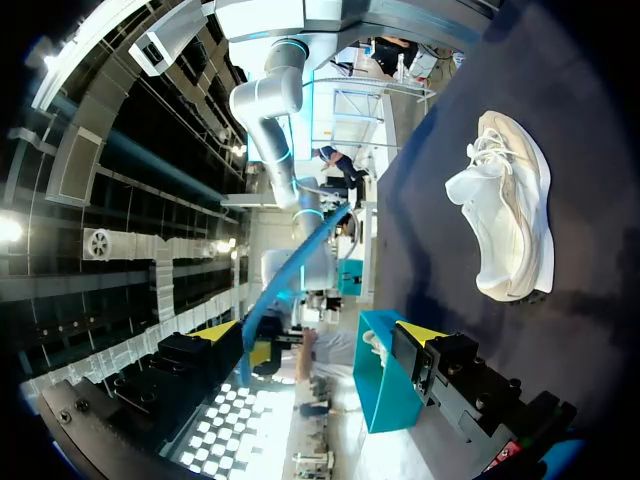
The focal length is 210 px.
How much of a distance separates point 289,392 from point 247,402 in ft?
5.011

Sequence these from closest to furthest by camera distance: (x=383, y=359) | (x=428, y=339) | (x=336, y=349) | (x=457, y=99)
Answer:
1. (x=428, y=339)
2. (x=457, y=99)
3. (x=383, y=359)
4. (x=336, y=349)

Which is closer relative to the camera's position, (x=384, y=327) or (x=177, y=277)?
(x=384, y=327)

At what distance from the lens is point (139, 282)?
10.979 ft

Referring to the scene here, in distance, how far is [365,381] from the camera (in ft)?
2.286

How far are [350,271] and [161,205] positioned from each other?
4.800 meters

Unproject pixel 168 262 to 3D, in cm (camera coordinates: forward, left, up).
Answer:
(407.2, 352.4, -41.6)

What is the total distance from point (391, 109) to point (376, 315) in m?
3.298

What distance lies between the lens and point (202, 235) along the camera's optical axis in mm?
5907

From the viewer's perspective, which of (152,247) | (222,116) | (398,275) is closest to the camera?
(398,275)

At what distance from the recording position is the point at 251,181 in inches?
285.11

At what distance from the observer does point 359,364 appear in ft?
2.511

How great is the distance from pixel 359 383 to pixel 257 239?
715.6cm

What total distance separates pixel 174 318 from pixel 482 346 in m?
5.793

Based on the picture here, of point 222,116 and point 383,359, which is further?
point 222,116

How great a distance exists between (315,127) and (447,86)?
339.4cm

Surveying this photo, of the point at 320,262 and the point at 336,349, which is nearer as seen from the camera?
the point at 320,262

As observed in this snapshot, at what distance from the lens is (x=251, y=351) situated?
216mm

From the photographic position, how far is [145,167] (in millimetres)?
3173

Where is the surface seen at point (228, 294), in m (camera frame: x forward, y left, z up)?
(6.845, 3.157, -1.748)

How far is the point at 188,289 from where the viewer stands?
17.110 feet

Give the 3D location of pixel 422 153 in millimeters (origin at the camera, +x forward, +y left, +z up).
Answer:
(556, -323, 283)

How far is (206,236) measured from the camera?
6.119 meters
